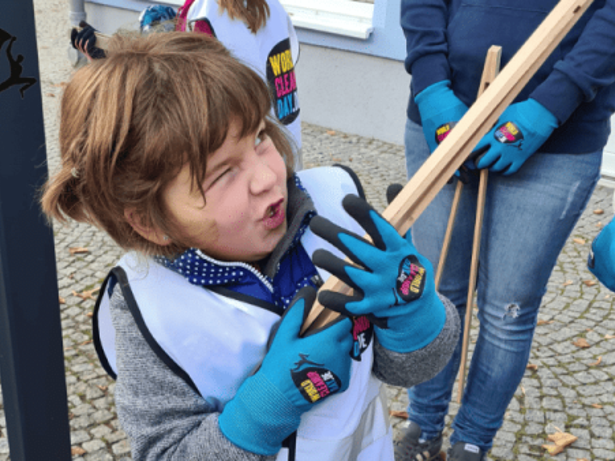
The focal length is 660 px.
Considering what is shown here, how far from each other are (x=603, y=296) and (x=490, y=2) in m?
2.71

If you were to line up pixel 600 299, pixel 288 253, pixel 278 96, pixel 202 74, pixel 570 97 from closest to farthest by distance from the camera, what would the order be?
1. pixel 202 74
2. pixel 288 253
3. pixel 570 97
4. pixel 278 96
5. pixel 600 299

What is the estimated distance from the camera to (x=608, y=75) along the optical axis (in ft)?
6.55

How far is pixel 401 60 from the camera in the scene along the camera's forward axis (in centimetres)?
633

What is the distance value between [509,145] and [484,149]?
0.08 meters

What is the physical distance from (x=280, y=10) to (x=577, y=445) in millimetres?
2178

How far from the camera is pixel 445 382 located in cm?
242

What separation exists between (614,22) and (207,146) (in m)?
1.41

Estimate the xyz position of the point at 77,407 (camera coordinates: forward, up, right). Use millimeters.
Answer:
(2917, -794, -1035)

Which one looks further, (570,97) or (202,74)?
(570,97)

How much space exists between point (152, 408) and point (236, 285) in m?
0.27

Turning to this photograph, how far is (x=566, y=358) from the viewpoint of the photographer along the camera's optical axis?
3528mm

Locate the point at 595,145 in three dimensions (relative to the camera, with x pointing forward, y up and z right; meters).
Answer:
(2.11, 0.26, 0.89)

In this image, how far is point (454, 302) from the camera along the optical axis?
7.96ft

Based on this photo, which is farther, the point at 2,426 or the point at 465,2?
the point at 2,426

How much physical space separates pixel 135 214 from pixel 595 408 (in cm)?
268

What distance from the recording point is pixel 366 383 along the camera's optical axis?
4.29 ft

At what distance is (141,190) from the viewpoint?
3.69 ft

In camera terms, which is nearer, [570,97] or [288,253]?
[288,253]

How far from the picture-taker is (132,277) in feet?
4.00

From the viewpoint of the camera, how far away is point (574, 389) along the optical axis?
3.27 metres

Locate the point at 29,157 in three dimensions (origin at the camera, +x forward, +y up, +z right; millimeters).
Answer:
(1435, 162, -617)

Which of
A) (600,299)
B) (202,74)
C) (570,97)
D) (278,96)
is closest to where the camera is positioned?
(202,74)
